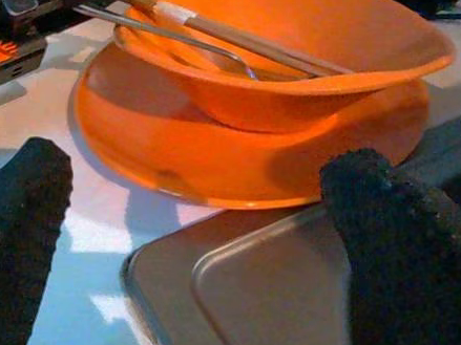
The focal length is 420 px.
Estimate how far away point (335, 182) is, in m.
0.10
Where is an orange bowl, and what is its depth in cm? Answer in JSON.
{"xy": [350, 26], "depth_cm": 28.9}
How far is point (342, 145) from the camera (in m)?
0.23
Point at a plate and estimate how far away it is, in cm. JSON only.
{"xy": [138, 121], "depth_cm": 25.9}
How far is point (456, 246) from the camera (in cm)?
6.4
